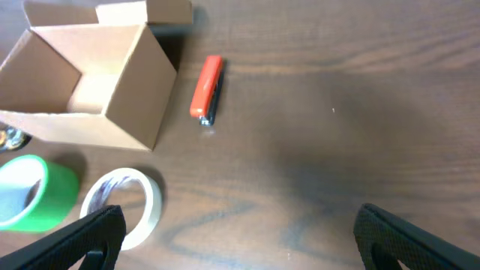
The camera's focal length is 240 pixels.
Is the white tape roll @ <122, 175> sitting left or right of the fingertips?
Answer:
Left
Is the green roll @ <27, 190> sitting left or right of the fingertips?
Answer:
Left
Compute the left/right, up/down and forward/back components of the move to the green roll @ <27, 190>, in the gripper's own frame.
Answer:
Left by 29.6 cm, down by 14.0 cm, forward by 20.0 cm
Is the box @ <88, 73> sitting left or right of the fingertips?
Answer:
Left
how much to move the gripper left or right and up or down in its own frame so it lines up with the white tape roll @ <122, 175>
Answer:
Left by 14.7 cm, down by 10.5 cm
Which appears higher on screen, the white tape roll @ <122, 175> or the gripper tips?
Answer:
The white tape roll @ <122, 175>
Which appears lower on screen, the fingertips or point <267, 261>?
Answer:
Point <267, 261>
